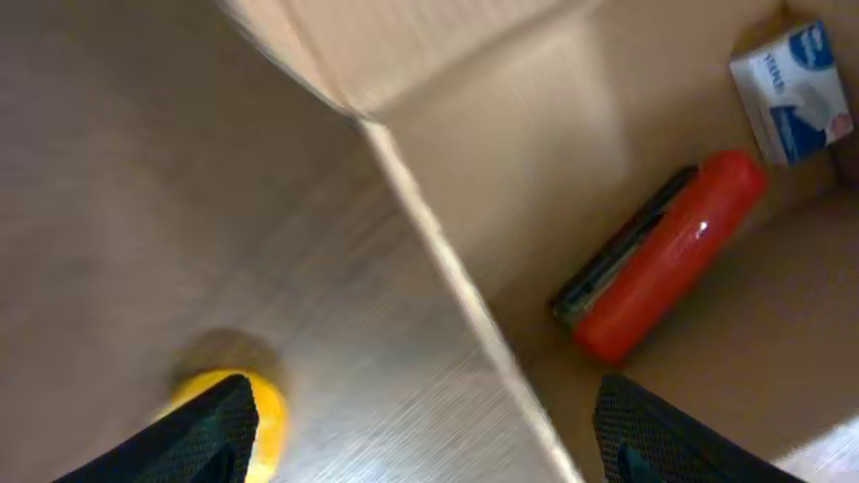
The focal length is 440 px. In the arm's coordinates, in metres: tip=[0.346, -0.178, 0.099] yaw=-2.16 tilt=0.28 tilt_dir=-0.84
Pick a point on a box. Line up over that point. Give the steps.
Box: at (785, 74)
Going straight down, the gripper lands at: (411, 273)
Gap right in the image ≈ 0.157 m
Gap up in the image ≈ 0.088 m
Image right, in the arm's axes = (cos(yaw), sin(yaw)) = (cos(-2.16), sin(-2.16)) = (-0.556, -0.831)
Image up, in the arm's axes = (-sin(yaw), cos(yaw)) = (0.831, -0.556)
Move = gap right × image right + gap up × image up = 0.157 × (-0.556, -0.831) + 0.088 × (0.831, -0.556) = (-0.014, -0.179) m
Target = tip + move = (0.346, -0.178) + (-0.014, -0.179) = (0.332, -0.357) m
Distance to move = √((-0.014)² + (-0.179)²) = 0.180 m
Lined up already (within 0.02 m)? 0.180 ≥ 0.02, so no
